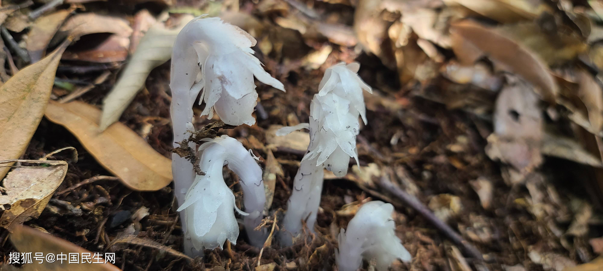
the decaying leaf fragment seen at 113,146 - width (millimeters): 22
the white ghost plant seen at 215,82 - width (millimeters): 40
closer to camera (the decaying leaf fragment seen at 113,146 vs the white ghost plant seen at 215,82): white ghost plant
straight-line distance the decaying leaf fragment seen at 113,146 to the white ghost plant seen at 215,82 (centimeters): 8.7
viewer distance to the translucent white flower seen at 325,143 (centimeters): 17.1
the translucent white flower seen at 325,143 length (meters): 0.079
